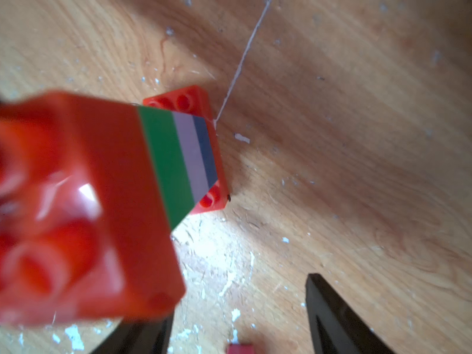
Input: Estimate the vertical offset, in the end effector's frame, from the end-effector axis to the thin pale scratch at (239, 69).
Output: Up by 8.6 centimetres
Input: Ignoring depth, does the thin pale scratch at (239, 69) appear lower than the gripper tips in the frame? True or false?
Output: False
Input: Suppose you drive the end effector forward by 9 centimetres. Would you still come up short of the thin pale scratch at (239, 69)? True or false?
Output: False
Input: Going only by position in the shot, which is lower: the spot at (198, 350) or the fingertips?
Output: The spot at (198, 350)
